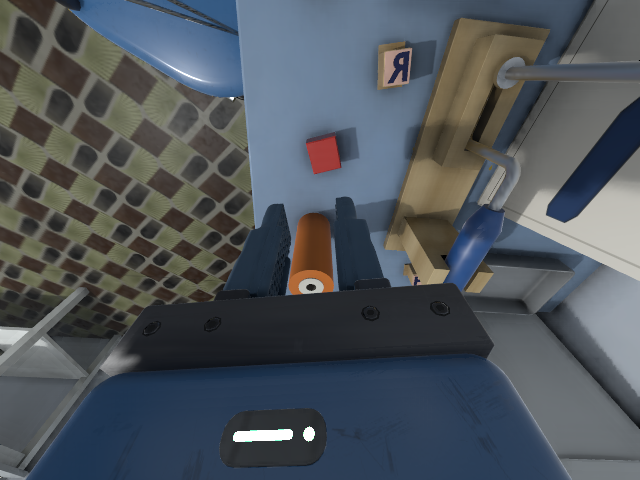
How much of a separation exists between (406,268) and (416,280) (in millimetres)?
23

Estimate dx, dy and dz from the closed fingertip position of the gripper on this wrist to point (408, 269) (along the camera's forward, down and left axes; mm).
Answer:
(164, 55, -127)

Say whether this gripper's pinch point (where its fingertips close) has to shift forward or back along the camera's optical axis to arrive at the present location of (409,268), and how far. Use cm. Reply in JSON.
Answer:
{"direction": "forward", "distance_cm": 15.9}

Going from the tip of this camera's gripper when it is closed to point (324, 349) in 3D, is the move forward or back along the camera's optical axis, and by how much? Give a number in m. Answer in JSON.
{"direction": "back", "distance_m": 0.099}

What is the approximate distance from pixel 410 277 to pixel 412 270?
12 millimetres

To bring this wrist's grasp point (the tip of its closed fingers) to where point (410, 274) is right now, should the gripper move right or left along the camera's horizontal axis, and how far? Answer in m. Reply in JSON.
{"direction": "right", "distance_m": 0.127}

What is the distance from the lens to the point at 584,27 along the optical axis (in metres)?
0.171

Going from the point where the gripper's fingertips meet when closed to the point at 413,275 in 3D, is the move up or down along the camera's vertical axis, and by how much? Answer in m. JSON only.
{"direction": "down", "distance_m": 0.060}

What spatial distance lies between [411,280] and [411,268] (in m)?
0.016

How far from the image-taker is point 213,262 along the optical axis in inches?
51.61

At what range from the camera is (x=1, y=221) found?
3.788ft

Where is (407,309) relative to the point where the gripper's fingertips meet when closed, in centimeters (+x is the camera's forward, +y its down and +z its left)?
(-9.3, 3.2, -2.8)

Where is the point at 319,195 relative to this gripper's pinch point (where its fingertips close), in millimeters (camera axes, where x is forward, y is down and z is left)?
(106, -36, -5)

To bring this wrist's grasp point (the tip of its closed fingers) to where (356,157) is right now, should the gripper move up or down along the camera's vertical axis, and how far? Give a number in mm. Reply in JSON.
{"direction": "up", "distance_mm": 70}

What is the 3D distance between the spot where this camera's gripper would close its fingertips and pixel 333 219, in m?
0.126

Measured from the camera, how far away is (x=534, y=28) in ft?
0.557

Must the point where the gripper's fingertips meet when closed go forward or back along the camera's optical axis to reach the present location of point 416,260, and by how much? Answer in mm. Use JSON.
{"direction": "forward", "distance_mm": 71}

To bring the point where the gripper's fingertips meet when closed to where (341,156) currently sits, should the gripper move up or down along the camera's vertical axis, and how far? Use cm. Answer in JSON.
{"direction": "up", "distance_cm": 7.1}

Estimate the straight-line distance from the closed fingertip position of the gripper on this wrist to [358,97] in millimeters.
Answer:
130

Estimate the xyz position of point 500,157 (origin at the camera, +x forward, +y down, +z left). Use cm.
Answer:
(16.0, -5.8, -12.6)
